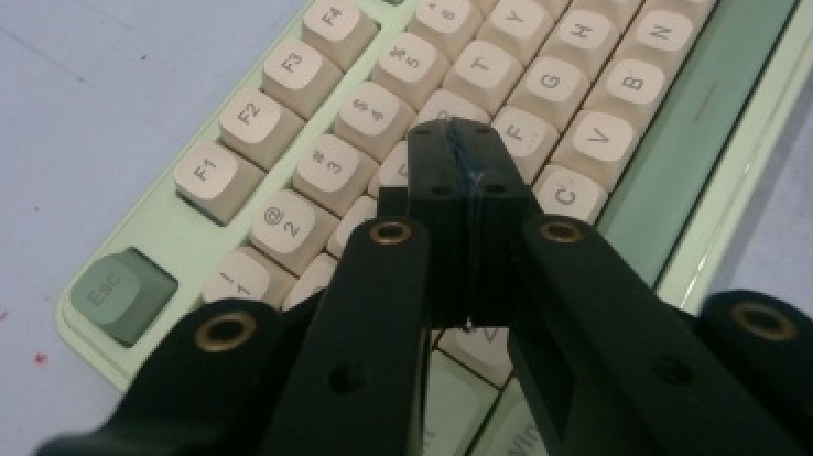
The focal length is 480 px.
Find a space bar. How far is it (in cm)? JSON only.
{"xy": [642, 223], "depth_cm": 11.4}
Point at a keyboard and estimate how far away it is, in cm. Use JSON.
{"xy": [622, 42], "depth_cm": 13.6}
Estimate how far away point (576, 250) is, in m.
0.073
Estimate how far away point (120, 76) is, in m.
0.198
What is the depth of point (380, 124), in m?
0.129
